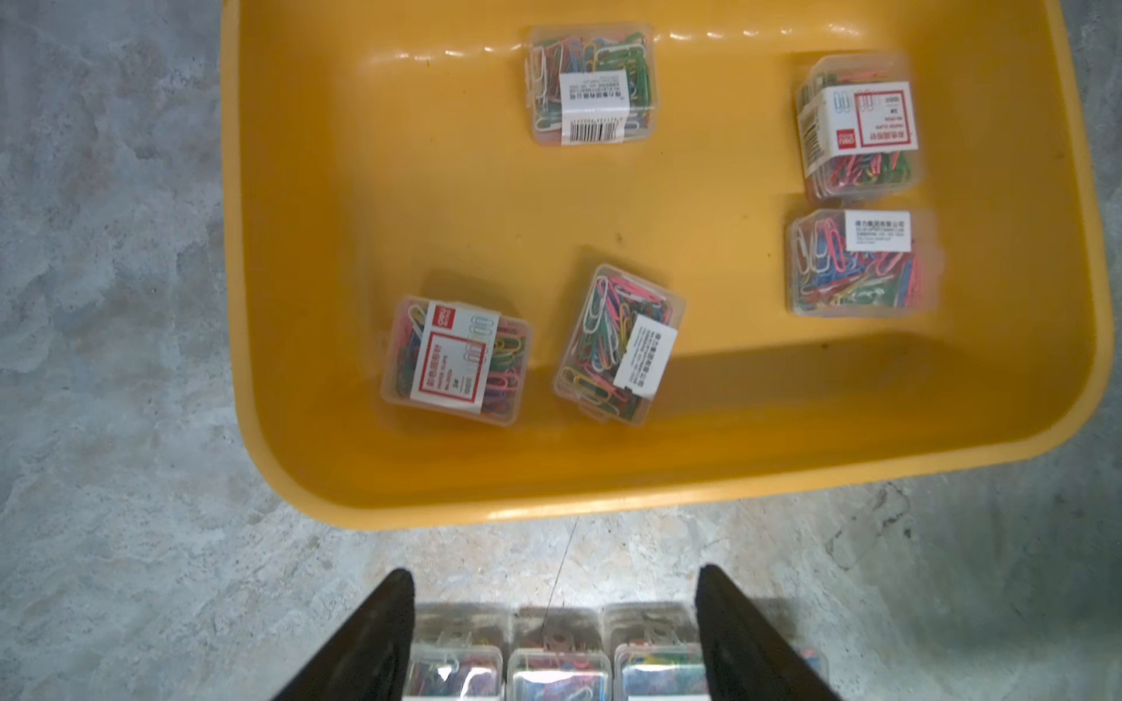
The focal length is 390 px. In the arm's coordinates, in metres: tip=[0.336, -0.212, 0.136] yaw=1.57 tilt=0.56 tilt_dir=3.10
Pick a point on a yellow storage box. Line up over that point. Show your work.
Yellow storage box: pixel (425, 201)
Where the gripper would land: (550, 515)
Gap right in the image ≈ -0.070 m
Gap up in the image ≈ 0.148 m
Image right, in the arm's axes = (cos(yaw), sin(yaw)) = (cos(1.57), sin(1.57)) = (0.001, 1.000)
Image up, in the arm's axes = (-sin(yaw), cos(yaw)) = (-1.000, 0.001)
Move = gap right × image right + gap up × image up = -0.070 × (0.001, 1.000) + 0.148 × (-1.000, 0.001) = (-0.148, -0.070) m
Target = tip + move = (0.336, -0.212) + (-0.148, -0.070) = (0.188, -0.282) m
Length of the move = √((-0.148)² + (-0.070)²) = 0.164 m
Already lined up (within 0.02 m)? 0.164 ≥ 0.02, so no
